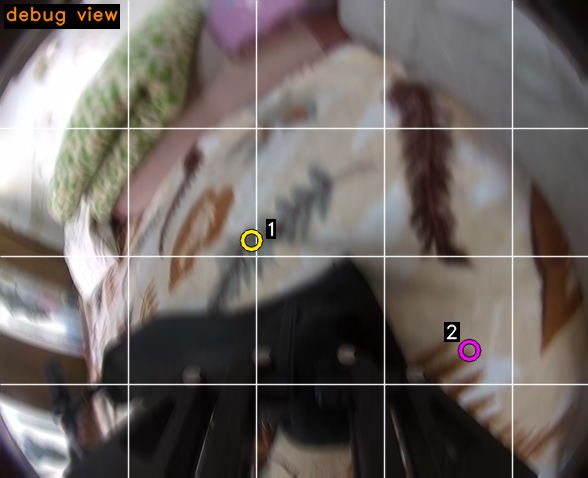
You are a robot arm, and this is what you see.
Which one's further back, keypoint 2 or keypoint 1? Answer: Keypoint 1
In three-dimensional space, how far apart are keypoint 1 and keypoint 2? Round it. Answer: Approx. 0.20 m
